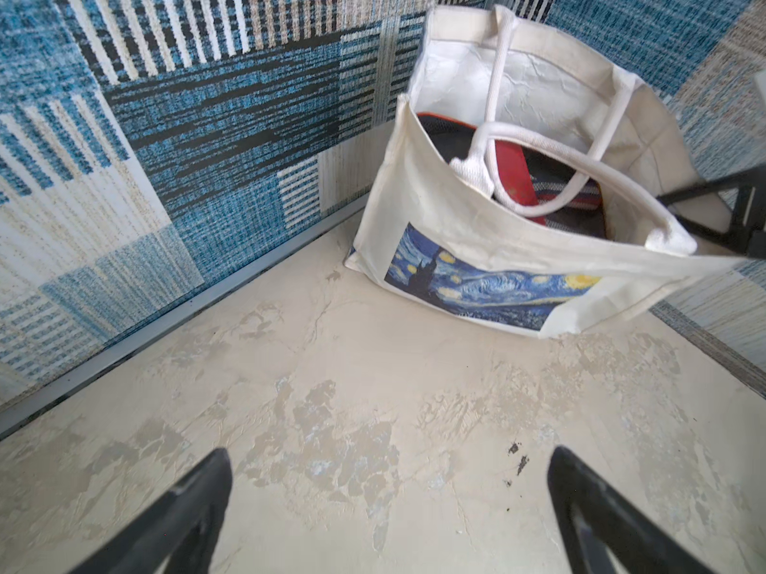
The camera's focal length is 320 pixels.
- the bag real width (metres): 0.306
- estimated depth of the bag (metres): 0.332
